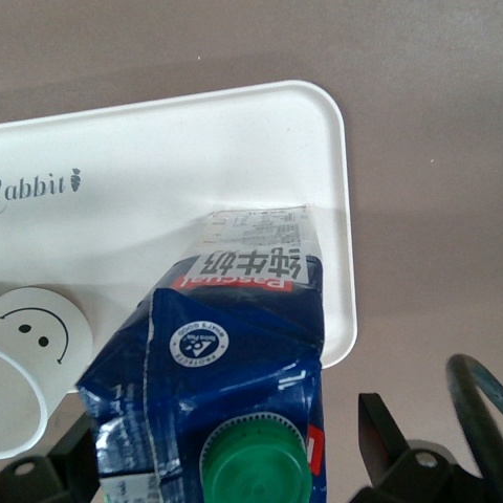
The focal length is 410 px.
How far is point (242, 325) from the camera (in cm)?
12.0
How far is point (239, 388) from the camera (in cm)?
10.5
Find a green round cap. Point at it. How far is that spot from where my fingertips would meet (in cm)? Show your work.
Where the fingertips would meet: pixel (238, 400), depth ~ 16.4 cm
Green round cap: pixel (255, 463), depth ~ 9.9 cm
Ahead = object depth - fingertip depth = 9.9 - 16.4 = -6.5 cm
Right of the fingertips ~ 0.8 cm
Down from the fingertips ~ -0.8 cm
Total distance = sqrt(ahead**2 + right**2 + down**2) = sqrt((-6.5)**2 + 0.8**2 + (-0.8)**2) = 6.6 cm
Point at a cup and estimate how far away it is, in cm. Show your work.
Pixel: (30, 341)
Edge pixels: (9, 291), (9, 456)
Size in pixels = 456 - 291 = 165 px
Physical size ~ 11.5 cm
Depth = focal length * physical size / size in pixels = 410 * 11.5 / 165 = 28.6 cm
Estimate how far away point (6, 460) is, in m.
0.38
